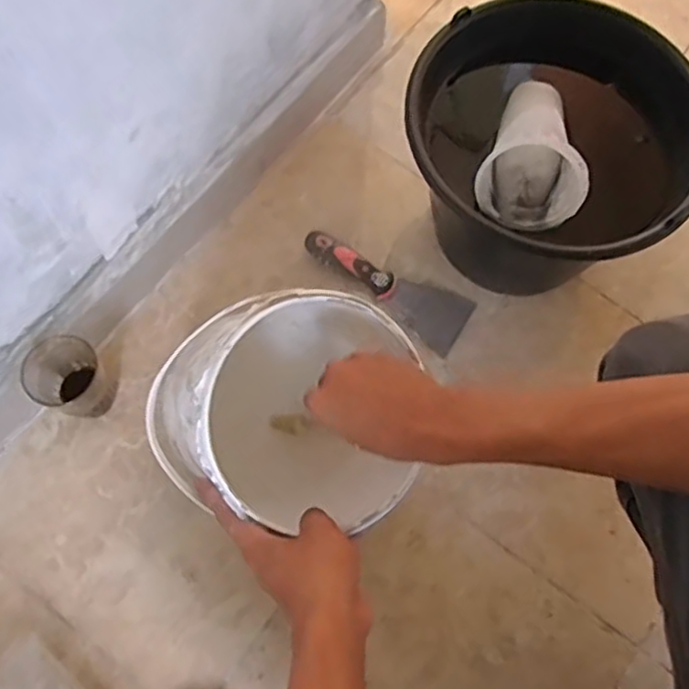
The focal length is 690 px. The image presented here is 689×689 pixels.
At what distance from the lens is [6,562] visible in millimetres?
656

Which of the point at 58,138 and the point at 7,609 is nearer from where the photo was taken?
the point at 58,138

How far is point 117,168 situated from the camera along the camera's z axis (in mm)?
616

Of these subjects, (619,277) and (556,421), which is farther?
(619,277)

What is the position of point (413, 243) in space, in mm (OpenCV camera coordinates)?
(78, -113, 768)

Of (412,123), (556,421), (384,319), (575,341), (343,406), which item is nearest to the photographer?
(556,421)

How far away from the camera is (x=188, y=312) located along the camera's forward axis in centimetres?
74.7

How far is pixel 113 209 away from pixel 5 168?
13.9cm

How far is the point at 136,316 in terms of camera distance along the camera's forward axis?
2.429 feet

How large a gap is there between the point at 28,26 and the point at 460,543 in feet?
1.791

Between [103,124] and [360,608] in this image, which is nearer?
[360,608]

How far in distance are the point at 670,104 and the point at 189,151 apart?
0.459 m

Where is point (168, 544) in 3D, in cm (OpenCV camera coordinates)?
(-16.5, 19.0, 66.5)

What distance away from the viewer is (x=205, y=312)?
29.43 inches

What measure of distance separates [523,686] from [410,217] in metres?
0.491

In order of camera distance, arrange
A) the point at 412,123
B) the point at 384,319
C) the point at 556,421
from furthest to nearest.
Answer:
the point at 412,123, the point at 384,319, the point at 556,421

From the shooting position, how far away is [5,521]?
670 millimetres

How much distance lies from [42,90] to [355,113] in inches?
16.84

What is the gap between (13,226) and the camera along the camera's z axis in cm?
54.5

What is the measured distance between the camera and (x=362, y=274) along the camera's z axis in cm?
73.8

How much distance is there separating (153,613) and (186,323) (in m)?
0.287

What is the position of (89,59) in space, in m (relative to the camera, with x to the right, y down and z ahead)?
(-0.184, -0.206, 0.511)

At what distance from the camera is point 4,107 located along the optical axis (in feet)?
1.556
